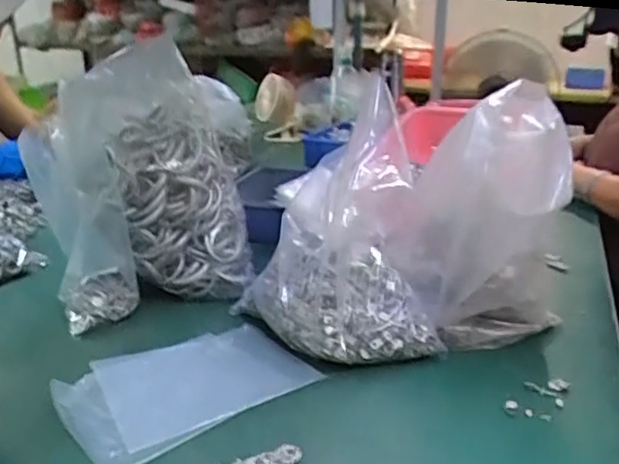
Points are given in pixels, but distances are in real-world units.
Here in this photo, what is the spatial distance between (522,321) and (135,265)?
1.525ft

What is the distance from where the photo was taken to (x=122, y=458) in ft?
1.67

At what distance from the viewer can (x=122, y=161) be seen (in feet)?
2.42

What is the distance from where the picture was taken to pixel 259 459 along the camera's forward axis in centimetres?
48.8

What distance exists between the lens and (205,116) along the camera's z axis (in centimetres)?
78.2

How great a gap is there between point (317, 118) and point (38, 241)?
2.886 ft

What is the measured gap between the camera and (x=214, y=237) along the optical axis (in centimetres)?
78.1

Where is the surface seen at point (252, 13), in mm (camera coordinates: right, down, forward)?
(-240, -916, 2527)

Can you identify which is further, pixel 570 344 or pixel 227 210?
pixel 227 210

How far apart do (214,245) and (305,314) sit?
7.54 inches

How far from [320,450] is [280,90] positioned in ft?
4.45

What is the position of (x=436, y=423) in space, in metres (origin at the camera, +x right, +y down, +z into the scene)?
(0.114, 0.173, 0.540)

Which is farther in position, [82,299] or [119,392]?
[82,299]

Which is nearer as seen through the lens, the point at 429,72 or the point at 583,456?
the point at 583,456

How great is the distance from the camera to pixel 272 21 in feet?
8.19

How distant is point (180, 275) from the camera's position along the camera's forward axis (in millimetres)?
779

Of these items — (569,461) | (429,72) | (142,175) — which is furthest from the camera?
(429,72)

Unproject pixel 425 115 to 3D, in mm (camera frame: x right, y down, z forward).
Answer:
(187, -188, 972)

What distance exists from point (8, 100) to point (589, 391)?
1369 mm

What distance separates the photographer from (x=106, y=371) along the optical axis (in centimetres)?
60.4

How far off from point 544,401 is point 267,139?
1.06 metres

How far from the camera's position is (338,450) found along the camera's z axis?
50.6 centimetres

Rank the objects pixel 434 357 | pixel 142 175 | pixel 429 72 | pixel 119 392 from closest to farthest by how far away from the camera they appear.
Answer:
pixel 119 392, pixel 434 357, pixel 142 175, pixel 429 72
